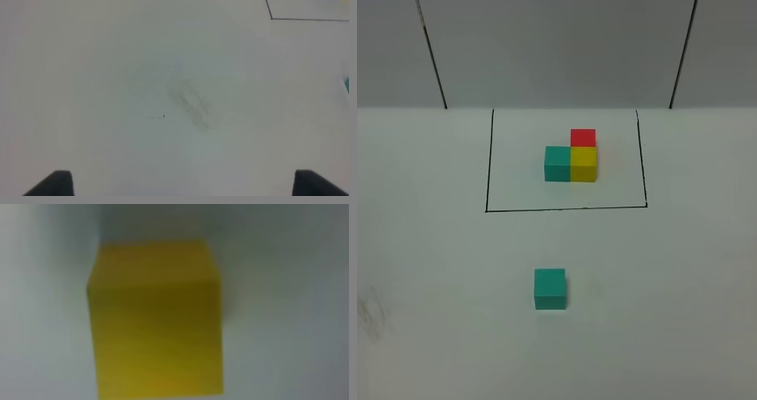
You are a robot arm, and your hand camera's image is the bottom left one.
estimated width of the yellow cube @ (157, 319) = 4cm
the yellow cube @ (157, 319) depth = 15cm
